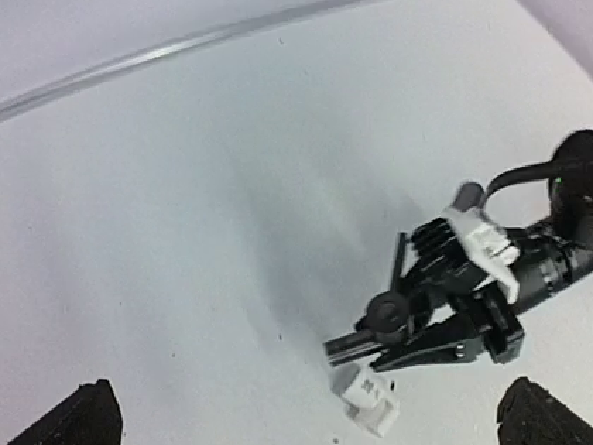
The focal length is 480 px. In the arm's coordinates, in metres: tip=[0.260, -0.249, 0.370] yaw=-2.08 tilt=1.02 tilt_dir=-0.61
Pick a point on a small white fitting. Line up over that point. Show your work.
Small white fitting: at (370, 396)
Where the gripper would land: (252, 433)
Gap right in the image: about 0.105 m
Gap up in the image: about 0.036 m
Image right, in the arm's axes = (cos(yaw), sin(yaw)) = (cos(-2.08), sin(-2.08)) = (-0.487, -0.873)
Image up, in the arm's axes = (-sin(yaw), cos(yaw)) = (0.873, -0.487)
Move = gap right * image right + gap up * image up = 0.105 * (-0.487, -0.873) + 0.036 * (0.873, -0.487) = (-0.020, -0.109) m
Goal = tip + move = (0.260, -0.249) + (-0.020, -0.109) = (0.240, -0.358) m
Distance to move = sqrt((-0.020)^2 + (-0.109)^2) = 0.111 m
Already lined up (within 0.02 m)? 0.111 >= 0.02, so no
